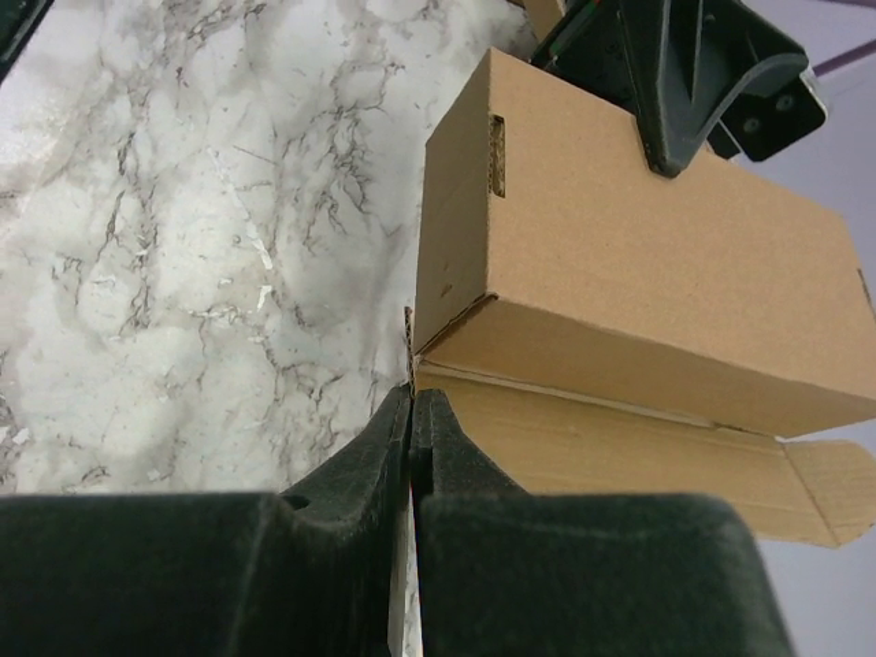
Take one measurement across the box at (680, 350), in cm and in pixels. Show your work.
Physical size ~ 17.9 cm
Endpoints: (421, 225), (835, 426)
Size in the image = sqrt((835 - 421)**2 + (426 - 225)**2) = 460 px
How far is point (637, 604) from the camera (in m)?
0.030
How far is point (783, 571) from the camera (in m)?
0.549
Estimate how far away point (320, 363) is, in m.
0.378
